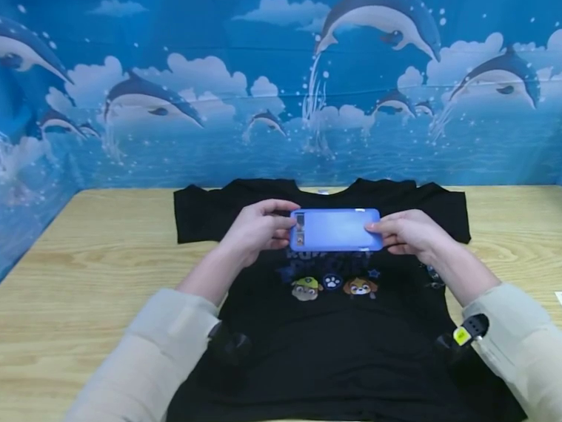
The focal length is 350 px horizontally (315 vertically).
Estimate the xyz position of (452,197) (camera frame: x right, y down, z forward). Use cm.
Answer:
(33.8, -3.0, 65.5)

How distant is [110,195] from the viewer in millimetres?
733

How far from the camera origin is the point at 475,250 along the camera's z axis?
1.819 feet

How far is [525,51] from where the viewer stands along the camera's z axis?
51.0cm

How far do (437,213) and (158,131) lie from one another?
20.56 inches

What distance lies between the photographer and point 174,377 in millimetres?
331

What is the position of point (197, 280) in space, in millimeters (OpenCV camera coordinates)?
(-85, 80, 382)

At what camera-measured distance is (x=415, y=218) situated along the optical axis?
42.9cm

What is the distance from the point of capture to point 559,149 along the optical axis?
0.626m

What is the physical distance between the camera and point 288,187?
0.706 metres

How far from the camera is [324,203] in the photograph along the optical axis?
0.632 meters

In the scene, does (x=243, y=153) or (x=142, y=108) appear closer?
(x=142, y=108)

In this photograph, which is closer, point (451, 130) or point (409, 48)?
point (409, 48)

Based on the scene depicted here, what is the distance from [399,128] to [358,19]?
21.3 centimetres

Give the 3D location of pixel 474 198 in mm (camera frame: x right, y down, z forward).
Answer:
(385, -27, 658)

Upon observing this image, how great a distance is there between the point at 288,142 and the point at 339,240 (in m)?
0.272

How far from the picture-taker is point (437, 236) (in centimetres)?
38.8

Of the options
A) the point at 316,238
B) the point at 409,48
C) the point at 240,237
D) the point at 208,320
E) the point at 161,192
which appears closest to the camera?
the point at 208,320

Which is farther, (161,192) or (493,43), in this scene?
(161,192)

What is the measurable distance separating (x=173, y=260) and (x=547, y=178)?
751 mm

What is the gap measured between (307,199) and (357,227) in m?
0.201

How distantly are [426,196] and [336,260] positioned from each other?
0.822ft

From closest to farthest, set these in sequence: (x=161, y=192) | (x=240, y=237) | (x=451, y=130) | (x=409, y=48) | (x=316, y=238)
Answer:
1. (x=240, y=237)
2. (x=316, y=238)
3. (x=409, y=48)
4. (x=451, y=130)
5. (x=161, y=192)
